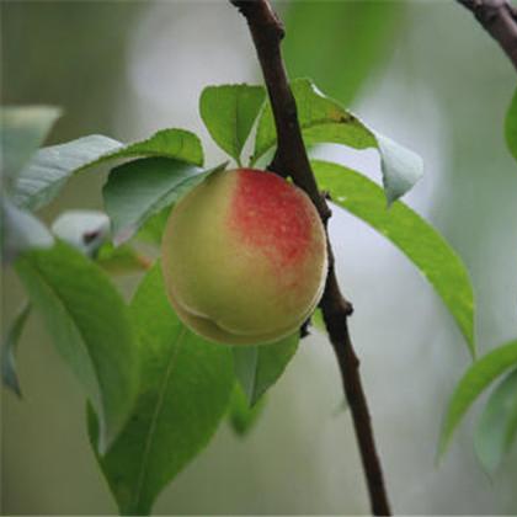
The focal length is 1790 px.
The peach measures 5.6 centimeters across.
